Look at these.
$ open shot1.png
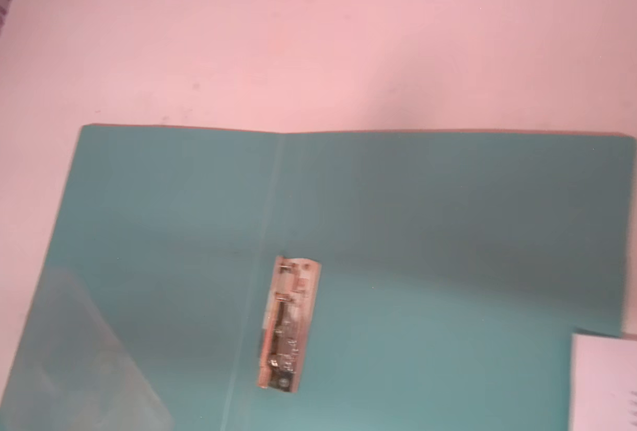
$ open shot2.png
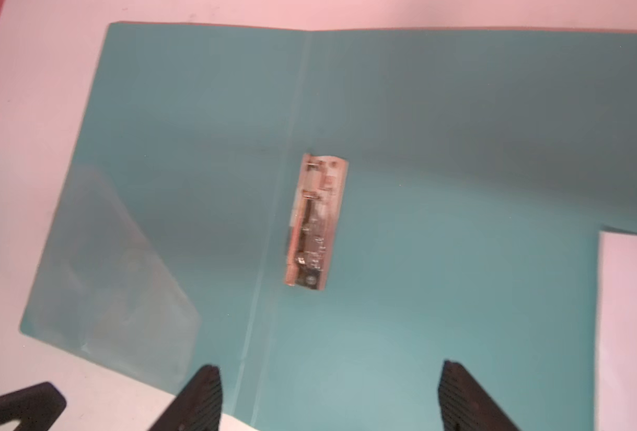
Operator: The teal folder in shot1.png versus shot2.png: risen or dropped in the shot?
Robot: Dropped.
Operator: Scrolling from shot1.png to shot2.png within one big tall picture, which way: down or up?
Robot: Down.
